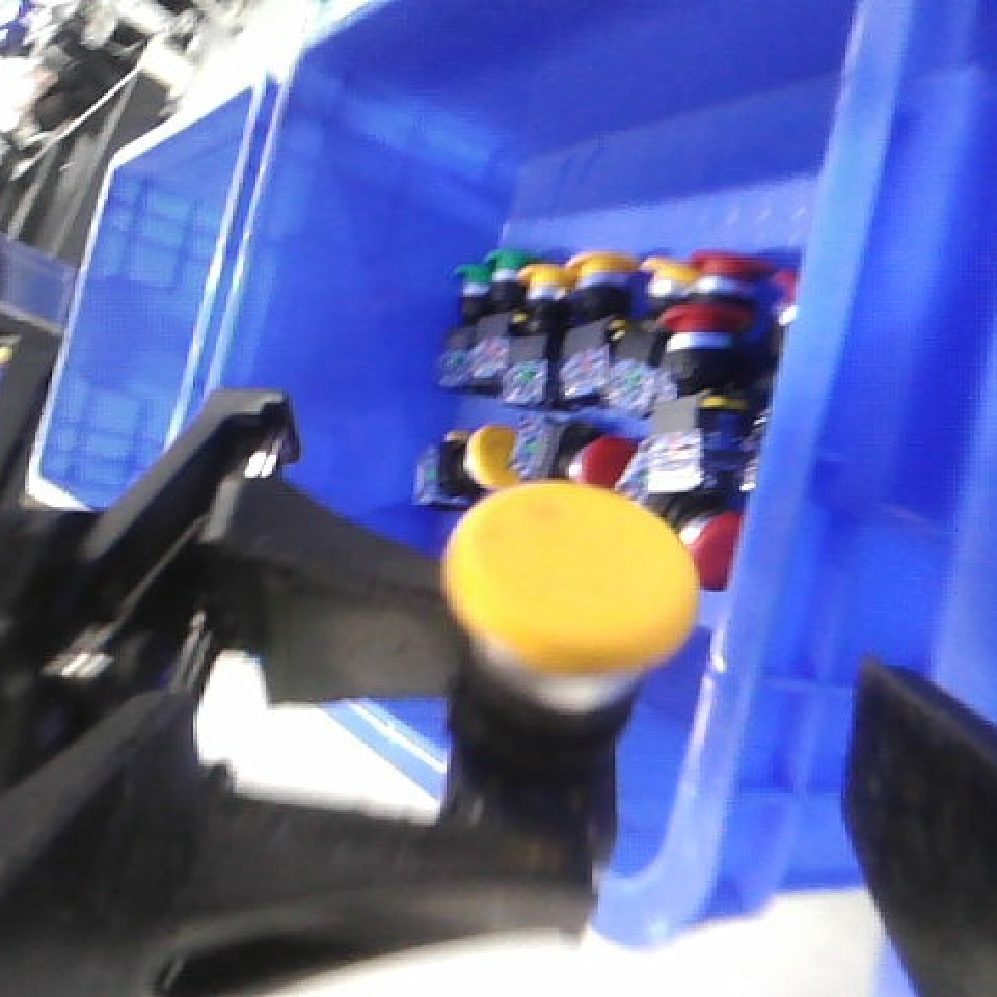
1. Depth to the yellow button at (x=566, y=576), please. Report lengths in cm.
The depth is 14.1 cm.
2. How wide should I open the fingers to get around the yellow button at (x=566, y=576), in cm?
I'd estimate 3.6 cm.
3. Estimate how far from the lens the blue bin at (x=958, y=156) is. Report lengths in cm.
It's 22.9 cm away.
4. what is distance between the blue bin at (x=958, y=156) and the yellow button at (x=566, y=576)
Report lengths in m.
0.153 m
